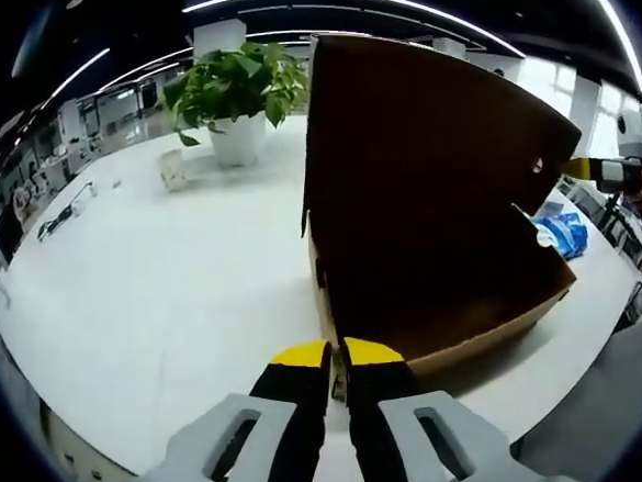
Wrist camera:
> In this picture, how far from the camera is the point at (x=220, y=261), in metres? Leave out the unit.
0.291
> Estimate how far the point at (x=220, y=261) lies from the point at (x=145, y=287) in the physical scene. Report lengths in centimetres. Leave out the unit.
12.3
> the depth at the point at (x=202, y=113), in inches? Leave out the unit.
15.3
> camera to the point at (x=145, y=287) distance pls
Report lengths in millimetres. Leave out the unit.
251
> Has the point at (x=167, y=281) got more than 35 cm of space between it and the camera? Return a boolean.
False
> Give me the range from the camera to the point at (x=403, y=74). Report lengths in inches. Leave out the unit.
5.3
